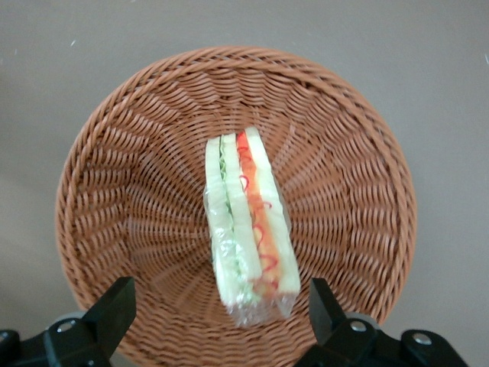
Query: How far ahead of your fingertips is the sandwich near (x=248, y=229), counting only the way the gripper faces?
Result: 2.9 centimetres along the approach axis.
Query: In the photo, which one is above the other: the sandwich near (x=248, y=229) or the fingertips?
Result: In the photo, the sandwich near (x=248, y=229) is above the fingertips.
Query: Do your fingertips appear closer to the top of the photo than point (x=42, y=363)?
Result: Yes.
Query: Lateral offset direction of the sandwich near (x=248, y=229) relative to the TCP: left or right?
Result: Going by the photo, right.
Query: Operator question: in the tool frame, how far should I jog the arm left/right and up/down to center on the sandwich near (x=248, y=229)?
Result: Move 1.4 centimetres right and 2.1 centimetres up.
